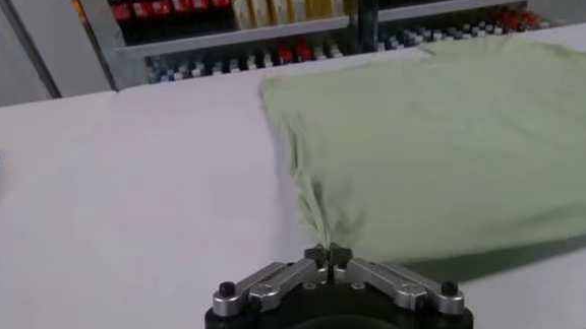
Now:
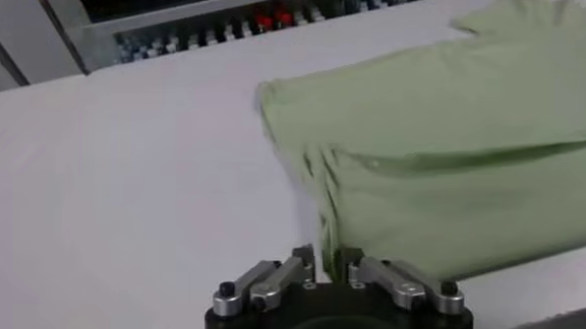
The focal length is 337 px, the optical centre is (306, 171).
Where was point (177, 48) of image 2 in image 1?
[202, 73]
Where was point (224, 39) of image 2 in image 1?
[246, 67]
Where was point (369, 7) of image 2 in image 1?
[386, 47]
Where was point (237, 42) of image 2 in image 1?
[258, 70]
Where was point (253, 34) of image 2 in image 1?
[274, 64]
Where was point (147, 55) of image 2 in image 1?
[173, 78]
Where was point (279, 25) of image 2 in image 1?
[299, 59]
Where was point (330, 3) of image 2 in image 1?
[349, 42]
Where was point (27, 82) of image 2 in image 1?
[60, 95]
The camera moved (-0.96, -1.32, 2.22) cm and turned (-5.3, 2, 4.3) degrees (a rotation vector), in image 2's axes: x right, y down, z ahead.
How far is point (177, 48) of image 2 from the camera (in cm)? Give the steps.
In image 1: (202, 73)
Lens distortion: small
With the camera's turn undone = (202, 73) rotated by (5.3, -2, -4.3) degrees = (177, 46)
Parallax in y = 46 − 48 = -2 px, too small to triangulate
Estimated depth ≈ 128.9 cm
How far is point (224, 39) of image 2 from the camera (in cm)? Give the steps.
In image 1: (246, 67)
Lens distortion: small
With the camera's turn undone = (246, 67) rotated by (5.3, -2, -4.3) degrees = (222, 36)
Parallax in y = 36 − 39 = -3 px, too small to triangulate
Estimated depth ≈ 131.9 cm
